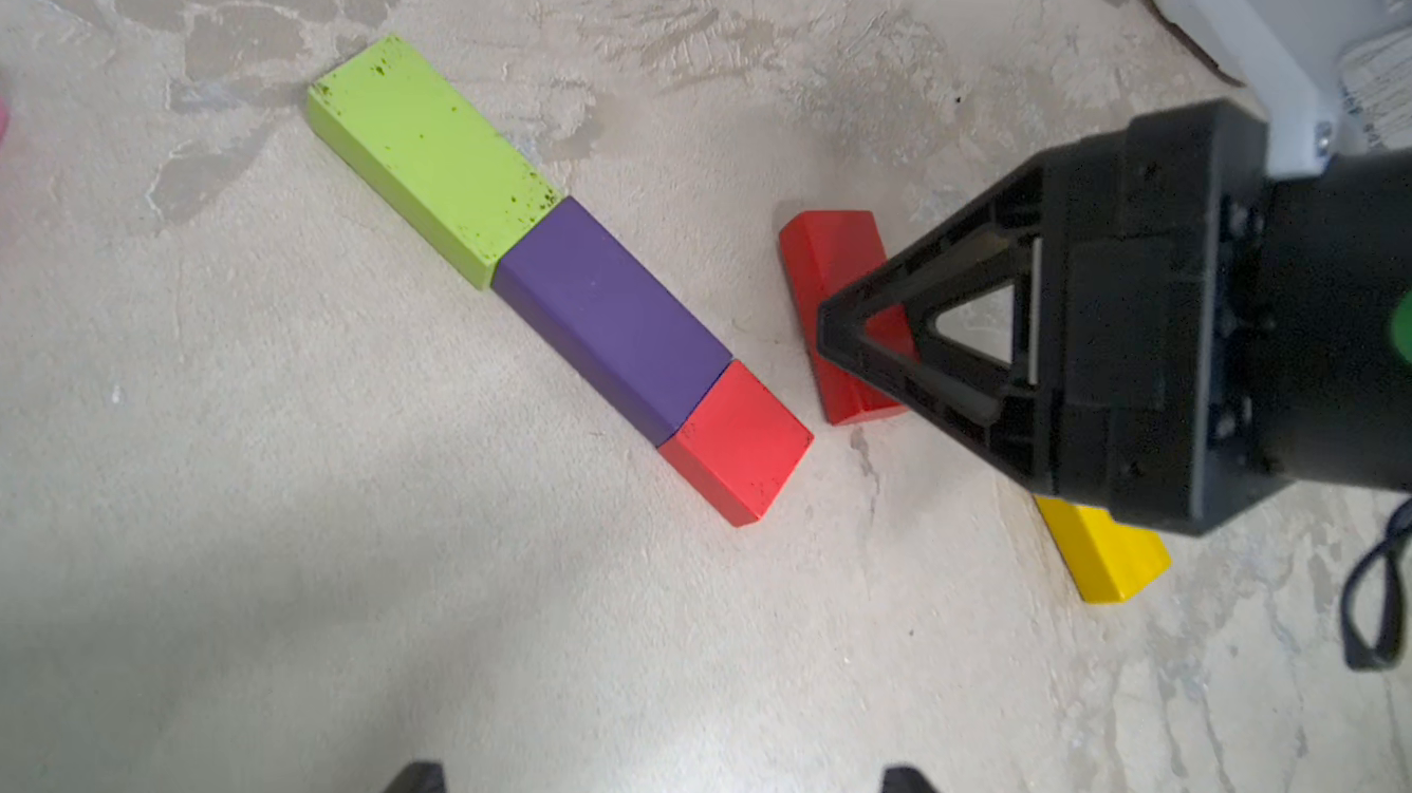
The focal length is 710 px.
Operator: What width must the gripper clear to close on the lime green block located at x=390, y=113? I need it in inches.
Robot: Best guess: 1.3 inches.
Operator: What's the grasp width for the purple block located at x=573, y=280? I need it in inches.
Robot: I'd estimate 1.2 inches.
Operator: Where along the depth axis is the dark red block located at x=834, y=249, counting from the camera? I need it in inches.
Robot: About 8.9 inches.
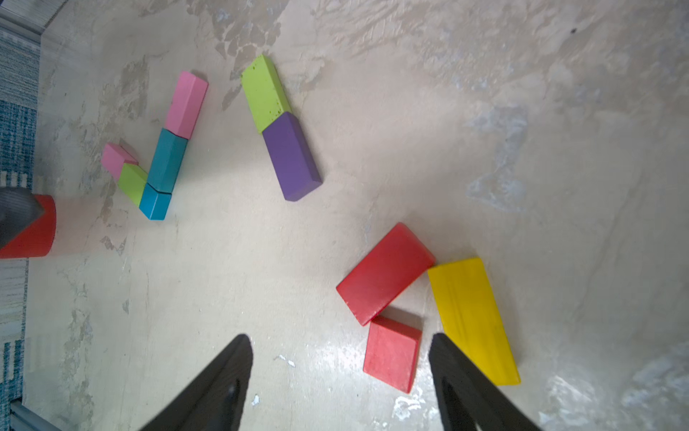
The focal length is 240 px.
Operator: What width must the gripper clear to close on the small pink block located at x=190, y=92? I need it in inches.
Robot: Best guess: 1.2 inches.
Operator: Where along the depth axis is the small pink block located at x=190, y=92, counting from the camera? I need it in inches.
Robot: About 9.9 inches.
